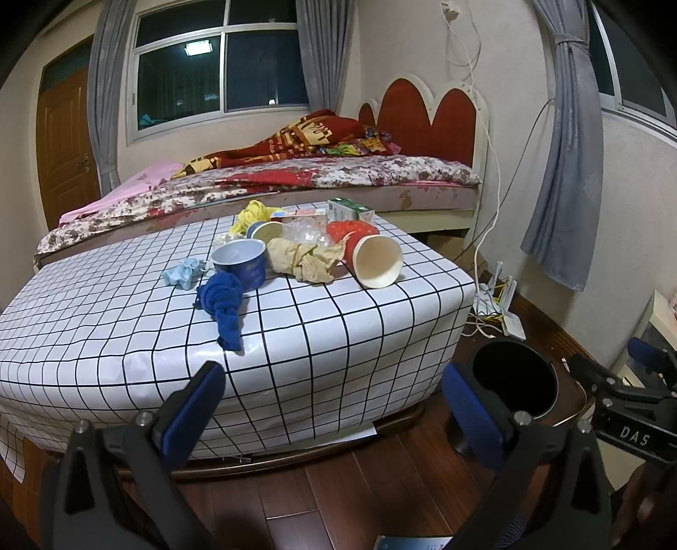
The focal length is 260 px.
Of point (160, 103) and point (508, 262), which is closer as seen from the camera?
point (508, 262)

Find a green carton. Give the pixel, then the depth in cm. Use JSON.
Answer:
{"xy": [349, 210], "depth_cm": 48.5}

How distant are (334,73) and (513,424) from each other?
2.455m

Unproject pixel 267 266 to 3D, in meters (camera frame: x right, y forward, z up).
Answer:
(-0.092, 0.368, 0.032)

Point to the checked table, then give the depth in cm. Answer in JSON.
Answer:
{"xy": [127, 339], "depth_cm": 25.4}

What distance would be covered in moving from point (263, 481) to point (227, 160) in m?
1.548

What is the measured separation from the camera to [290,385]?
0.290 meters

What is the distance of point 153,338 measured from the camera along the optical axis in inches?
10.20

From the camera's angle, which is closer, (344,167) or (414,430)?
(414,430)

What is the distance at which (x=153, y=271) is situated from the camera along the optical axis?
41.3cm

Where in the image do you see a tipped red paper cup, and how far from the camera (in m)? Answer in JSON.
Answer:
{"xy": [375, 254], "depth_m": 0.320}

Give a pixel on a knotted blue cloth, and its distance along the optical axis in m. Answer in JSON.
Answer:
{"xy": [224, 305], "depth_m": 0.269}

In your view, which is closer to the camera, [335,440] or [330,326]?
[330,326]

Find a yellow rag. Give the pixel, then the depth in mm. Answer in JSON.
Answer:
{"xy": [254, 214], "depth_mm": 512}

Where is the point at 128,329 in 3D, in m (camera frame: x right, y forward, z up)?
(-0.274, 0.270, -0.055)

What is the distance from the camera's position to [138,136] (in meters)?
1.432

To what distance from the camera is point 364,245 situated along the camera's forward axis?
310mm

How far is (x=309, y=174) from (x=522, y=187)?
0.875 meters

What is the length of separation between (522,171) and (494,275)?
49.9 cm

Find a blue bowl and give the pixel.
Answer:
(241, 262)

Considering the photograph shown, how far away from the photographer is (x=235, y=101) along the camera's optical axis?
1.648 metres

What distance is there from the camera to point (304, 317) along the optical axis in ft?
0.965

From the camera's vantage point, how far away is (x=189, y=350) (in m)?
0.248
